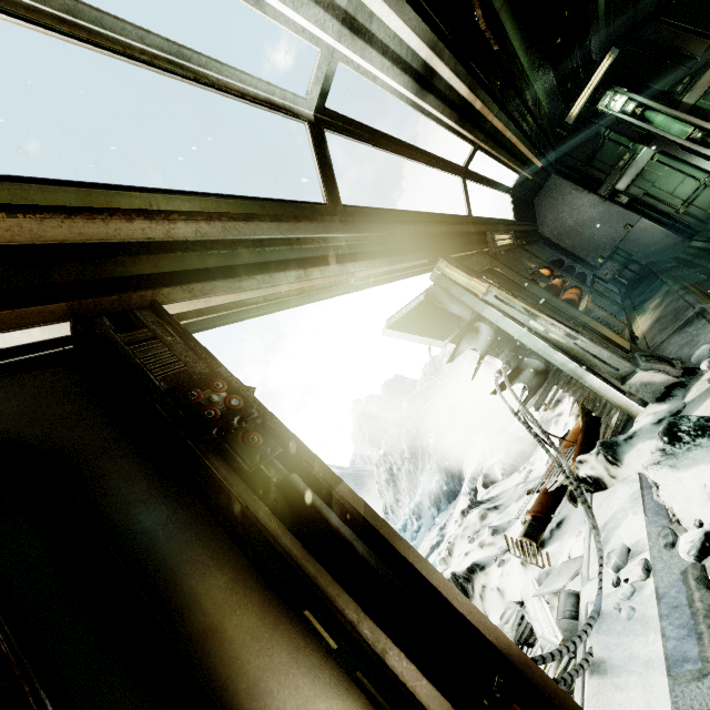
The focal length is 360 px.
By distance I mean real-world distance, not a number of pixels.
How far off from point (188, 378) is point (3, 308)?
643mm

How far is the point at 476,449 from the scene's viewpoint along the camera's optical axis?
49.9 feet

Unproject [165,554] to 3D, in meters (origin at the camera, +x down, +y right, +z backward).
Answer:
(0.54, -0.52, -0.97)

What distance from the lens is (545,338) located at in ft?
13.4

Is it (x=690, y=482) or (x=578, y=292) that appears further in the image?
(x=578, y=292)

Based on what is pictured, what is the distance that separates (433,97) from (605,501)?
13.9 feet

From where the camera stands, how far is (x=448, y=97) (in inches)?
153

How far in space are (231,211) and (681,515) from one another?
10.7ft

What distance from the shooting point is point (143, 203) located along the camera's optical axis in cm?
161

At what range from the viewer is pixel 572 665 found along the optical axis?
2.17 m

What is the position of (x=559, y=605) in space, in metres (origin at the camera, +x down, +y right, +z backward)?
(1.91, 1.56, -2.71)

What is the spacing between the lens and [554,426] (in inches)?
291

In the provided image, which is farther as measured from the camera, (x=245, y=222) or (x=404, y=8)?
(x=404, y=8)

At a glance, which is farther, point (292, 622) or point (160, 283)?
point (160, 283)

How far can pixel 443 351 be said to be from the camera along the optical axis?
24125 mm

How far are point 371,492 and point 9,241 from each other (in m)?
50.2

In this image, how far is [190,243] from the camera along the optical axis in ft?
5.82

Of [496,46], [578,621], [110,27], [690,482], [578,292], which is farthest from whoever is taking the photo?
[578,292]

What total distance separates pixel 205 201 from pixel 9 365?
1.14 m

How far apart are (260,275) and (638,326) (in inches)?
268

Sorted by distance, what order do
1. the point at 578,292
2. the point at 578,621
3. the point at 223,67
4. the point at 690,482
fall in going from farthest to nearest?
the point at 578,292, the point at 578,621, the point at 690,482, the point at 223,67

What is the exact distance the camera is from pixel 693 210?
9.23m

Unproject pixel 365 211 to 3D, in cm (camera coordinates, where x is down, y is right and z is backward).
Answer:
(-126, 9, -312)
